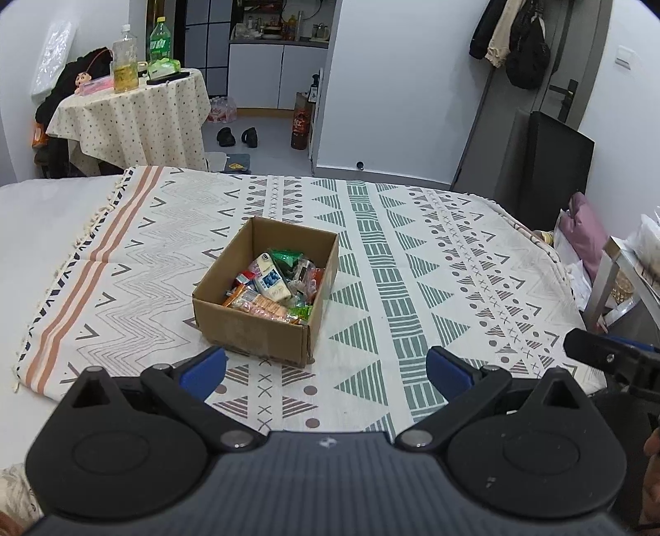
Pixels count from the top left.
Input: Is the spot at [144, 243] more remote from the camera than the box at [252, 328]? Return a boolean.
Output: true
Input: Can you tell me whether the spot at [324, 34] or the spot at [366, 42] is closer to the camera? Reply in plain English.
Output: I'd say the spot at [366, 42].
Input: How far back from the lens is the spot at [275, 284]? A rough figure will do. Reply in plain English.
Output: I'd say 449 millimeters.
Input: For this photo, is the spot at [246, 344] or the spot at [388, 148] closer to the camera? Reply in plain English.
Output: The nearer one is the spot at [246, 344].
